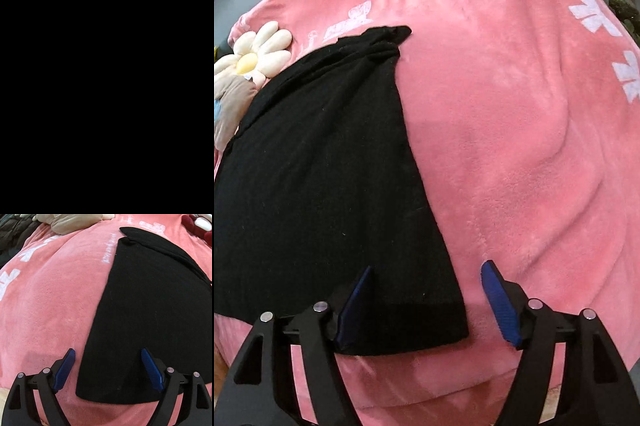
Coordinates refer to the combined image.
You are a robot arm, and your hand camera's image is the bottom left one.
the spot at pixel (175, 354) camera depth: 11 cm
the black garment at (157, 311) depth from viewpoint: 13 cm
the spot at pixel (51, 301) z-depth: 15 cm
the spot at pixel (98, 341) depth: 12 cm
